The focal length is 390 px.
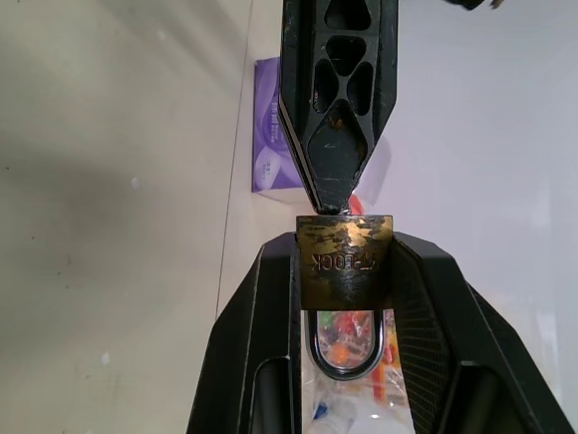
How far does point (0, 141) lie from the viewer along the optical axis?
0.484 feet

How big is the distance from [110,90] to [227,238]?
158 millimetres

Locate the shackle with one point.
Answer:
[345, 351]

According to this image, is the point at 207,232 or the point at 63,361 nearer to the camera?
the point at 63,361

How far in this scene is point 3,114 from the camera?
0.15 metres

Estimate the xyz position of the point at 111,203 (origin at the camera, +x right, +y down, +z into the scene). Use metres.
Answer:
(-0.093, -0.007, 0.202)

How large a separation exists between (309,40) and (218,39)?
27.7 cm

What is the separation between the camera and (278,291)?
7.2cm

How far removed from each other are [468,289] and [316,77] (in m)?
0.06

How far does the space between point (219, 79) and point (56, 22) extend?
16.8 centimetres

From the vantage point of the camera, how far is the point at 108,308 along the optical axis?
0.641 ft

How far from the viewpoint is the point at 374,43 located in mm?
91

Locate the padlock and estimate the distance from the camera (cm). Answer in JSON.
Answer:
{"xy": [345, 262], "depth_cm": 9.6}

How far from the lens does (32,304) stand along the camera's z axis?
0.513ft

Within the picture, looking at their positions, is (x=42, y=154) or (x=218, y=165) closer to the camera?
(x=42, y=154)

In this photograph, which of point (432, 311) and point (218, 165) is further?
point (218, 165)

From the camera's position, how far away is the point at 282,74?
0.310ft

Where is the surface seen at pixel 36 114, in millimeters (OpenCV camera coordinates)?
(-108, -44, 163)

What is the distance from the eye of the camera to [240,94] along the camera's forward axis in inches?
14.50
